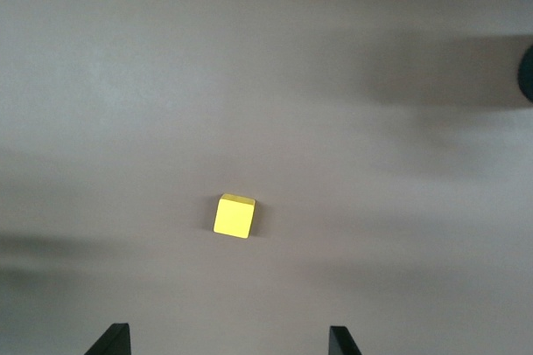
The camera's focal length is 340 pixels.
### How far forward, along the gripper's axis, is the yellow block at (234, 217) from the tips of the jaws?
I'd say 31.6 cm.

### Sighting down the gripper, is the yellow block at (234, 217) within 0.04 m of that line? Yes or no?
Yes

